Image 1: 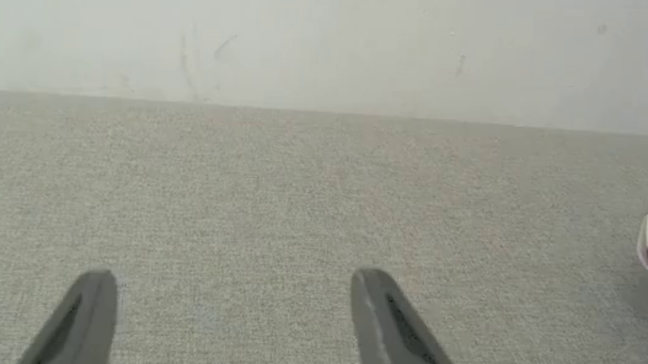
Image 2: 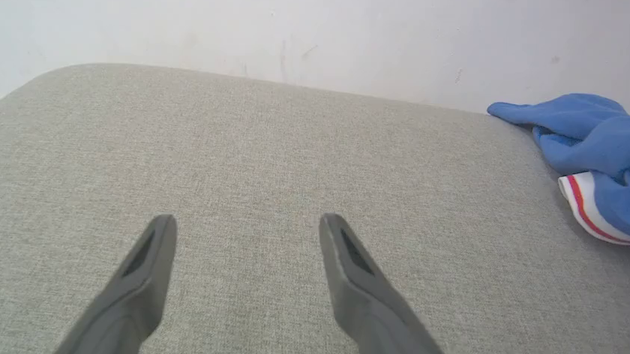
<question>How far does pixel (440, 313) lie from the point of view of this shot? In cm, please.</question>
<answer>20.0</answer>
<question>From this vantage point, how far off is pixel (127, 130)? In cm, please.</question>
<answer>28.5</answer>
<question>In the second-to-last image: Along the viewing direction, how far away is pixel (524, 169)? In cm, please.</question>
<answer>38.8</answer>
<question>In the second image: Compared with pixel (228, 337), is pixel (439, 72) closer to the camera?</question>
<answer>No</answer>
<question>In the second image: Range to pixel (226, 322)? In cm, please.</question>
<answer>17.4</answer>
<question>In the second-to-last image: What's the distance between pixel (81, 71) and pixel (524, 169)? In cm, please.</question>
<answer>40.0</answer>
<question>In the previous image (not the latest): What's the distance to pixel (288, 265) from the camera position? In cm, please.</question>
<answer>27.1</answer>
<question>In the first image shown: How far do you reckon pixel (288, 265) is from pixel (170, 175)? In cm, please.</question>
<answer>9.6</answer>
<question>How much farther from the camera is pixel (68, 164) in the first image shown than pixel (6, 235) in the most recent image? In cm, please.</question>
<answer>14.0</answer>
